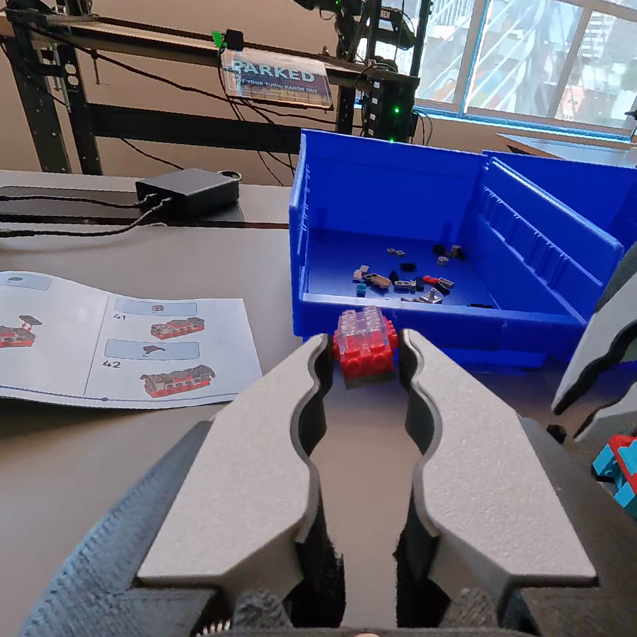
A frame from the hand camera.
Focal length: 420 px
**Give me the depth of the spot at pixel <518, 449>.
1. 3.8 centimetres
2. 7.9 centimetres
3. 1.9 centimetres**
2

**I'm trying to tell which is farther from the camera, the spot at pixel <497, 166> or the spot at pixel <560, 30>.
1. the spot at pixel <560, 30>
2. the spot at pixel <497, 166>**
1

**Is it the spot at pixel <55, 208> or the spot at pixel <474, 321> that's closer to the camera?
1. the spot at pixel <474, 321>
2. the spot at pixel <55, 208>**
1

**Is the spot at pixel <623, 447> more in the foreground than the spot at pixel <576, 118>?
1. Yes
2. No**
1

